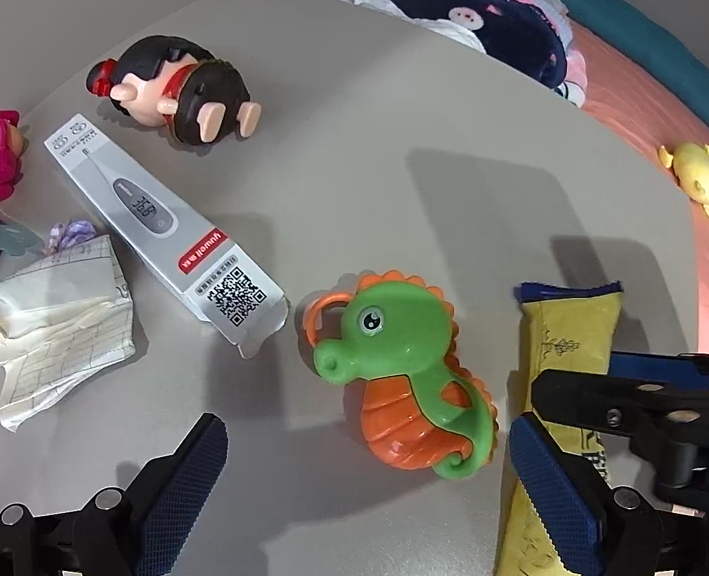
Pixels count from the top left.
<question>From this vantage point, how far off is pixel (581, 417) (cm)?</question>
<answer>9.8</answer>
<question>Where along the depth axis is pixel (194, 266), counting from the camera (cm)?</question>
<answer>12.0</answer>
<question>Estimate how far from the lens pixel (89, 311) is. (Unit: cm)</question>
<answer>11.9</answer>
